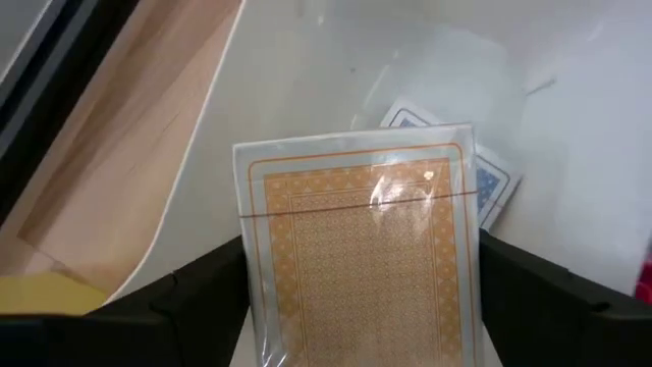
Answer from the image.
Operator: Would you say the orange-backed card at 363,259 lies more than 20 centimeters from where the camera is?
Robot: no
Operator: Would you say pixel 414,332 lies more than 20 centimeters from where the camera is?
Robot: no
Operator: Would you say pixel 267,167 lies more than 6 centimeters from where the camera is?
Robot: yes
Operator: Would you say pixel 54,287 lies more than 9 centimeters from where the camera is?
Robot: yes
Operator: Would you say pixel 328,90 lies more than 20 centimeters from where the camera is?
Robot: no
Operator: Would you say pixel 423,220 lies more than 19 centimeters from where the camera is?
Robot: no
